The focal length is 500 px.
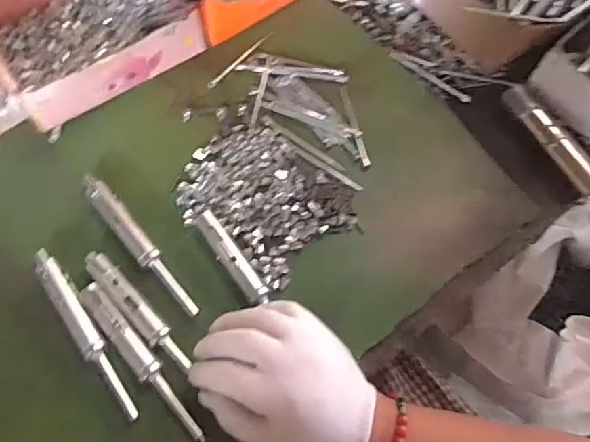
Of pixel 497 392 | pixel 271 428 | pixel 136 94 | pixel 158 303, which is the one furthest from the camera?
pixel 497 392

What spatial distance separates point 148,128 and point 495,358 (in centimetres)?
44.6

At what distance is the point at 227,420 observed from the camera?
1.099ft

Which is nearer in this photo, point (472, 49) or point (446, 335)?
point (472, 49)

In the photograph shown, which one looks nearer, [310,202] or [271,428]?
[271,428]

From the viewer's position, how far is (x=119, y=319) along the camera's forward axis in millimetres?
384

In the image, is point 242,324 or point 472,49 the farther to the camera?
point 472,49

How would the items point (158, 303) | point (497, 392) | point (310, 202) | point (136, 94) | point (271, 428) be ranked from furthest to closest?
point (497, 392), point (136, 94), point (310, 202), point (158, 303), point (271, 428)

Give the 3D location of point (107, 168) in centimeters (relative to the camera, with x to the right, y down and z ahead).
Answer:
(-16.7, -4.6, 44.8)

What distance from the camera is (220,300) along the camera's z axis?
405mm

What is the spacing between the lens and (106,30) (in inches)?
19.49

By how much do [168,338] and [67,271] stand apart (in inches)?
3.89

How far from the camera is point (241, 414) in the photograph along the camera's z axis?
0.33 metres

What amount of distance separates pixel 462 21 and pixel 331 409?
1.287 feet

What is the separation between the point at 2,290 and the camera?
1.360ft

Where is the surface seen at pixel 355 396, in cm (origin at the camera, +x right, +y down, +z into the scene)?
(4.2, 12.3, 35.1)

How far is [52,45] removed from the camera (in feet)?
1.59

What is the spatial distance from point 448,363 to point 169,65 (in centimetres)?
45.8

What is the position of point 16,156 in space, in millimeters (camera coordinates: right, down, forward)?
(-250, -58, 451)

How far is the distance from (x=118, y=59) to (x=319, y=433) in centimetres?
34.5

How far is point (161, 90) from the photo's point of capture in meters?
0.48

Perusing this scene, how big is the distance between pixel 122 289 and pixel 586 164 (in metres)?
0.41

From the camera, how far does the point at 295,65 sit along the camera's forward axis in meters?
0.50
